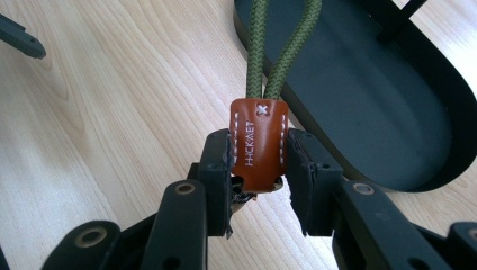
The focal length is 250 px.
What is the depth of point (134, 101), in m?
0.243
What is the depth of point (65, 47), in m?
0.254
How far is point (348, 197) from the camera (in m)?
0.067
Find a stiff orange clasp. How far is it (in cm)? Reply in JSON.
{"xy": [259, 115], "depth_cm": 9.7}
